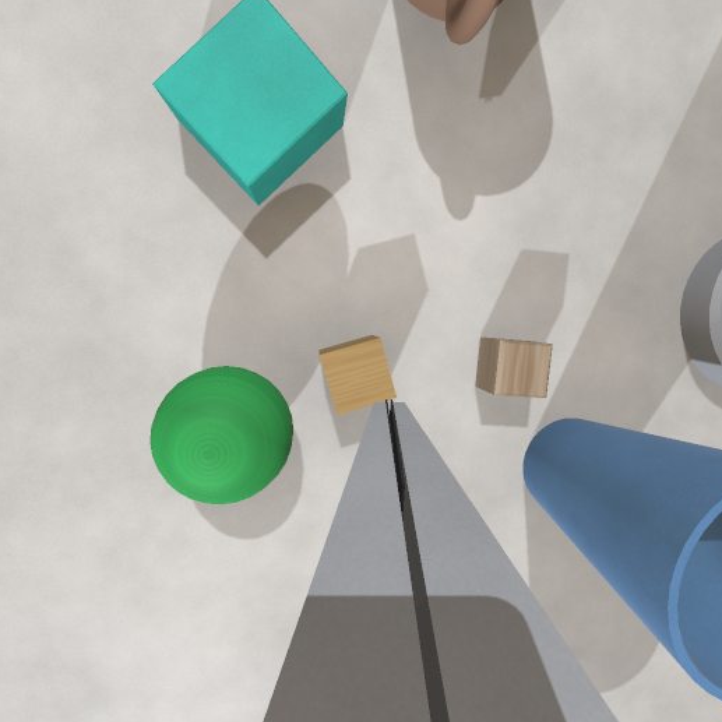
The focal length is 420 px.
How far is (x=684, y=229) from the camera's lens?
22.1 cm

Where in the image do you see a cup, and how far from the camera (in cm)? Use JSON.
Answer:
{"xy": [654, 532], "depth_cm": 12.9}

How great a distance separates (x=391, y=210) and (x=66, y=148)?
0.148 metres

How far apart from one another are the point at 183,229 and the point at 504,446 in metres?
0.194

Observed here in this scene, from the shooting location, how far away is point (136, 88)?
185mm

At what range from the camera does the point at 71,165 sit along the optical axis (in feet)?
0.610

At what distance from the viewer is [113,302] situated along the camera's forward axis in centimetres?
19.4

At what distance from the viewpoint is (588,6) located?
203 millimetres

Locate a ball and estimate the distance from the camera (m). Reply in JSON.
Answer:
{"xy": [221, 435], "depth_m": 0.151}

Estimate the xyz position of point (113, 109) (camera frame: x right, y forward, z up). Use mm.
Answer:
(-110, 185, 112)

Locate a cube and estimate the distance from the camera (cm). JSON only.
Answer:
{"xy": [356, 373], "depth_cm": 18.2}

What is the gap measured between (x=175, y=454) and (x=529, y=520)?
18.5 cm

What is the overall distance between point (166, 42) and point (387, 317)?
0.158 metres

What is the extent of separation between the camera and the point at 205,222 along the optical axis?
0.195 meters

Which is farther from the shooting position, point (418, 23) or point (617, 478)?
point (418, 23)

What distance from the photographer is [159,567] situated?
0.689ft

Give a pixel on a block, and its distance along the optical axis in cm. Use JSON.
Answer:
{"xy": [254, 97], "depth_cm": 16.2}

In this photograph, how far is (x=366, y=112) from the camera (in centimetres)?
19.7

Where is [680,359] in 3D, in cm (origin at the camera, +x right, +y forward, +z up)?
(17.6, 22.9, 0.1)

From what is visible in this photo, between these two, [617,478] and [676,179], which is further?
[676,179]
